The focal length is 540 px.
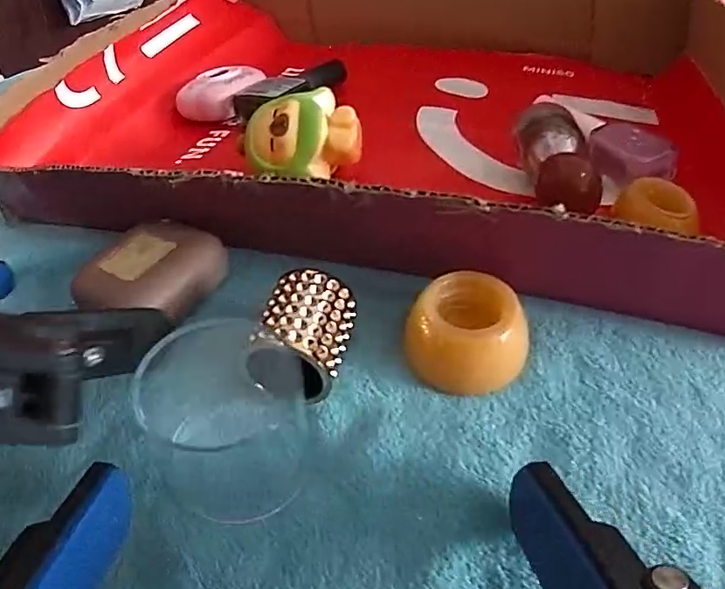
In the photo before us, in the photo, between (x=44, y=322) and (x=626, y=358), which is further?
(x=626, y=358)

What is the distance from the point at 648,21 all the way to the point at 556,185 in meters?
0.223

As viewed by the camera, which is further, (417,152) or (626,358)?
(417,152)

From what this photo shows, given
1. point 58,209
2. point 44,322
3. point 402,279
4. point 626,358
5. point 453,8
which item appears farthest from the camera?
point 453,8

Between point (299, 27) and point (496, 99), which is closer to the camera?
point (496, 99)

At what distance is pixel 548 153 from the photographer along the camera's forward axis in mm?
199

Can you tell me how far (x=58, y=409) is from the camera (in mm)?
96

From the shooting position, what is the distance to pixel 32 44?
0.821 metres

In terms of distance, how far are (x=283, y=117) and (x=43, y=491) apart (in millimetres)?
159

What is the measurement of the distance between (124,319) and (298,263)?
71 mm

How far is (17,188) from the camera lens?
0.208 meters

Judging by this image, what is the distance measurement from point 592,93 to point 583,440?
25.4 centimetres

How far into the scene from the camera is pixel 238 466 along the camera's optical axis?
0.107m

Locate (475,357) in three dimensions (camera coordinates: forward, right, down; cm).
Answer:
(13.9, 3.0, 1.6)

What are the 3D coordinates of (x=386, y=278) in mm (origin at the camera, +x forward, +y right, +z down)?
(183, 8, -6)

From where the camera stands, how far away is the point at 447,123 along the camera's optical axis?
264 mm

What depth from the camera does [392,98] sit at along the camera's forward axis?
29.5 centimetres

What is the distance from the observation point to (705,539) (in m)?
0.104

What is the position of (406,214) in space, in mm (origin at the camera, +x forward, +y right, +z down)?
(151, 13, -23)

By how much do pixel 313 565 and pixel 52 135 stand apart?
25.8cm

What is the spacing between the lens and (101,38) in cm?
27.2

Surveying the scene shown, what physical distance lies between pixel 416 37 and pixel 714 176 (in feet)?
0.786

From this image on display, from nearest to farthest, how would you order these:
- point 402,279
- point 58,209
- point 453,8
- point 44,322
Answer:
point 44,322, point 402,279, point 58,209, point 453,8
